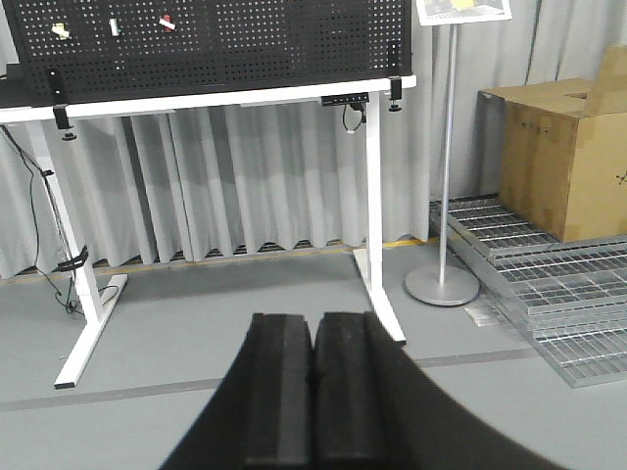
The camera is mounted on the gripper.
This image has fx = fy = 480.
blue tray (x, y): Not in the image.
